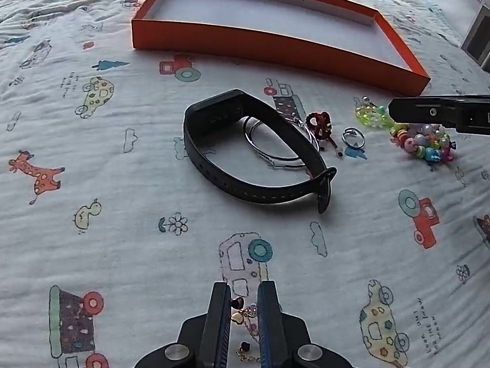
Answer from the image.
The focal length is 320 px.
please estimate depth for the black wristband
Give it in millimeters. Format: JSON -> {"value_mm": 194}
How long is the black wristband in actual size, in millimeters? Format: JSON -> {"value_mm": 98}
